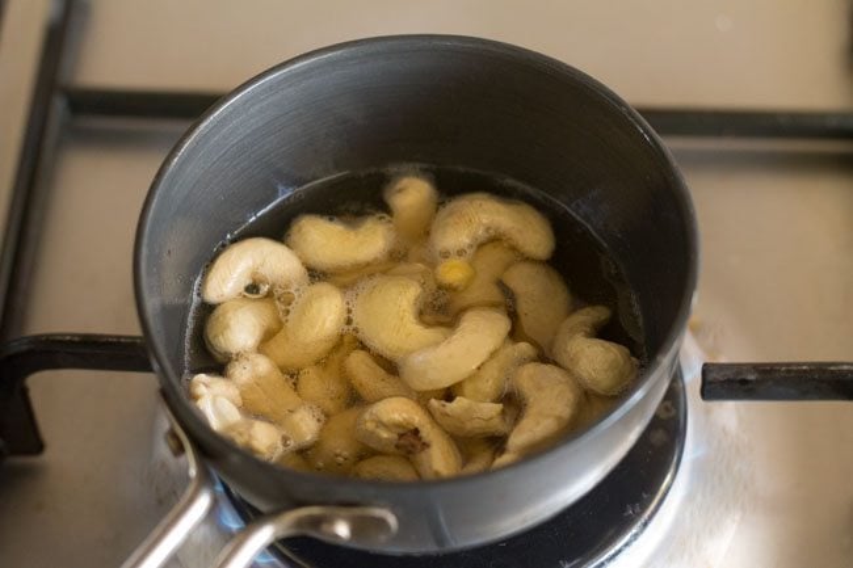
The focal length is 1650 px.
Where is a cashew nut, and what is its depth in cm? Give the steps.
Position in the image: (490, 226)
Edges: (433, 223), (553, 232)
Size in the image = √((553 - 433)² + (232 - 223)²) = 120 px
Physical size ≈ 2.9 cm
Distance from the camera = focal length × physical size / size in the image = 1650 × 2.9 / 120 = 39.9 cm
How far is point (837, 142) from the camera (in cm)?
43.9
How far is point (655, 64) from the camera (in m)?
0.46
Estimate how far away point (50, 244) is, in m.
0.44
